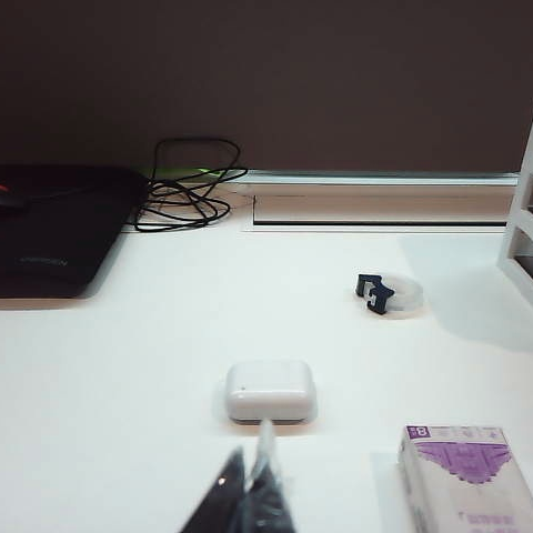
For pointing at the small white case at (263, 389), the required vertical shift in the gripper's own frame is down.
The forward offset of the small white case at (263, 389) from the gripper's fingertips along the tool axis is 16.9 cm.
